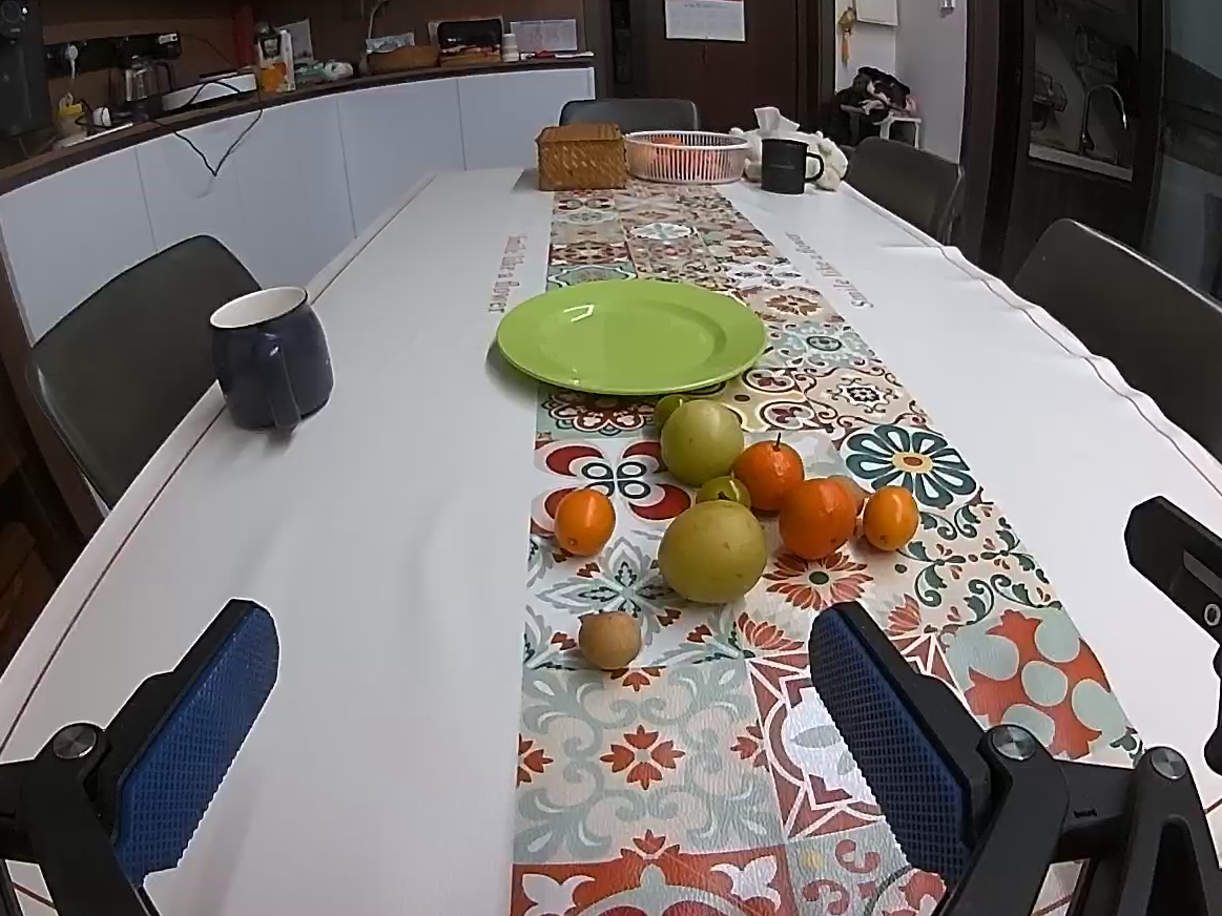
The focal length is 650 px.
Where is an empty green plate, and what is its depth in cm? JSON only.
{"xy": [632, 334], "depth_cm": 53.6}
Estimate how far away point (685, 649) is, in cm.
26.9
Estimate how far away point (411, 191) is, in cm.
119.5
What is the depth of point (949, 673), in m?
0.235
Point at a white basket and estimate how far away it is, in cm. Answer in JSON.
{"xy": [684, 154], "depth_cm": 108.6}
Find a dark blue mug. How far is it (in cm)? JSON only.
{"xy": [269, 357], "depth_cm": 40.3}
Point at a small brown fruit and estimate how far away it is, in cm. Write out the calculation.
Location: (608, 639)
Opposite edges: (577, 642), (643, 642)
Apparent span = 643 - 577 = 66 px
True span: about 2.8 cm
Distance from the camera = focal length * true span / apparent span = 650 * 2.8 / 66 = 27.6 cm
